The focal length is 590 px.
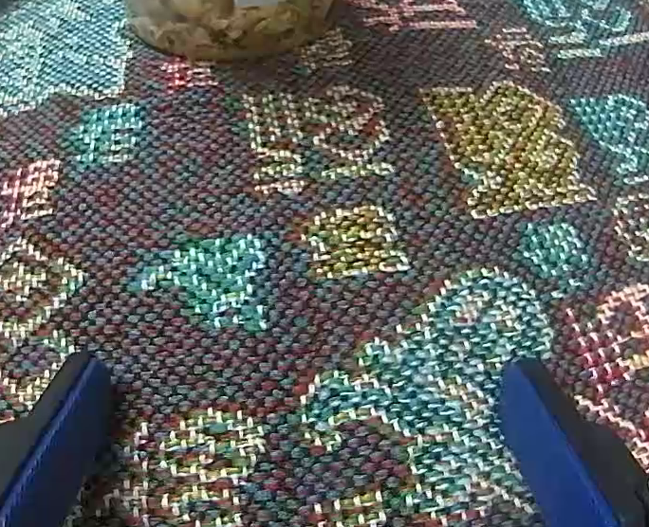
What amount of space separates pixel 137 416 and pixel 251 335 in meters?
0.032

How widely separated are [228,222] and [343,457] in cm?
6.6

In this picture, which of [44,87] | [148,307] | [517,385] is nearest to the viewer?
[517,385]

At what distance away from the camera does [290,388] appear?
12.6 cm

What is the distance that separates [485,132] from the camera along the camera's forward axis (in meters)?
0.170

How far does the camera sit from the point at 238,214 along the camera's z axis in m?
0.150

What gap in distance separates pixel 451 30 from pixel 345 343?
0.130 m

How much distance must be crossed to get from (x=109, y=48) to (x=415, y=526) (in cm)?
17.8

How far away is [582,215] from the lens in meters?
0.154

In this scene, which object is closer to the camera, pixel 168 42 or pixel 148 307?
pixel 148 307

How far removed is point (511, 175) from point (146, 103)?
11.2 cm

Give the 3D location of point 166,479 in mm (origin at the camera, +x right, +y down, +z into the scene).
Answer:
(-32, 45, 113)

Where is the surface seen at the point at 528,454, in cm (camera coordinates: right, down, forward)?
(3.9, 3.7, 10.3)

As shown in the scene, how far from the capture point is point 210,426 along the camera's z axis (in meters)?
0.120

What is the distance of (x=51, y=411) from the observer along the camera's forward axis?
3.68 inches

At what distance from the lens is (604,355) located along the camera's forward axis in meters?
0.131

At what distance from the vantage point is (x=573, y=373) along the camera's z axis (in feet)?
0.422

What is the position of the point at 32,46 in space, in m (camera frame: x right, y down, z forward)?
(-0.110, -0.080, 0.190)

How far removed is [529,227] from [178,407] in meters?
0.100

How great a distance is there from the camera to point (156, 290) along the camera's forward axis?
0.137 meters

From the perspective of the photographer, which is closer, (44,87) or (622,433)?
(622,433)

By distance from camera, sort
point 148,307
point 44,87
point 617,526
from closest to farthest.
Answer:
point 617,526 → point 148,307 → point 44,87

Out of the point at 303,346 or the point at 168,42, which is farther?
the point at 168,42
